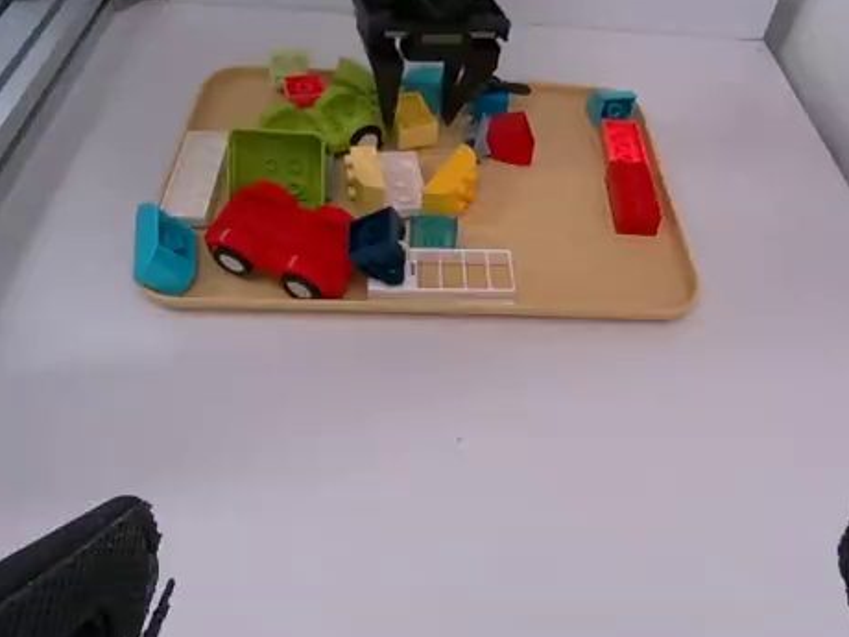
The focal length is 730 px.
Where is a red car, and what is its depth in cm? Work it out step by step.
Location: (263, 231)
Opposite edges: (218, 214), (354, 266)
Apparent size = sqrt((354 - 218)^2 + (266 - 214)^2) = 146 px
True size: about 9.5 cm
Distance from the camera = focal length * true size / apparent size = 730 * 9.5 / 146 = 47.5 cm
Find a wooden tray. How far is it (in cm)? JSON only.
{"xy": [578, 270], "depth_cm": 51.8}
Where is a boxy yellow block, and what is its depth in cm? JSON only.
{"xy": [451, 191], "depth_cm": 51.4}
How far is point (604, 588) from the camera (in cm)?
37.1
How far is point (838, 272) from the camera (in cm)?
55.4
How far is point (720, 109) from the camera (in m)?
0.689
